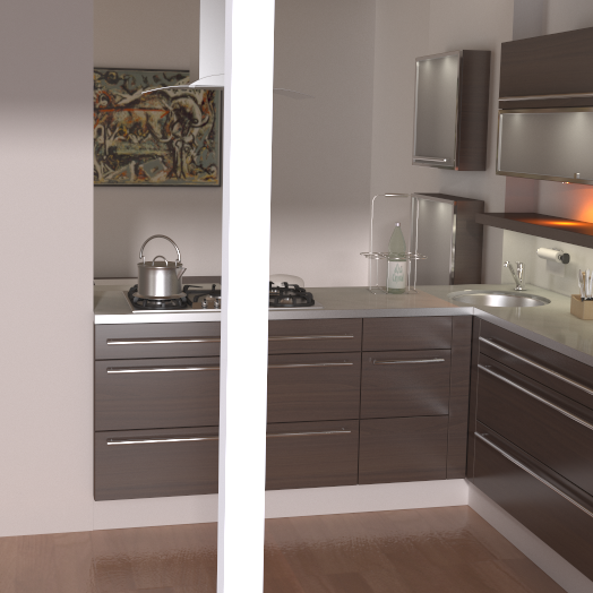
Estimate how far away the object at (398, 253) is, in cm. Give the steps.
Edges: (397, 222), (396, 292)
True span ≈ 32.0 cm
Span in the image = √((397 − 396)² + (292 − 222)²) = 70 px
Focal length ≈ 1000 px
Depth = focal length × true span ÷ span in the image = 1000 × 32.0 ÷ 70 = 457.1 cm
